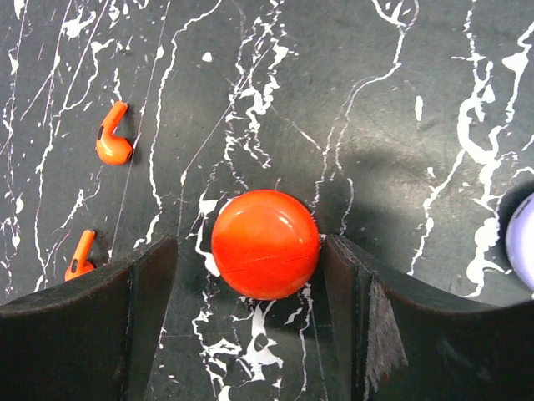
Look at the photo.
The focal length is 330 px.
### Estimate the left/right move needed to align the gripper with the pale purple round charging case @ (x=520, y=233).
Right: 103 mm

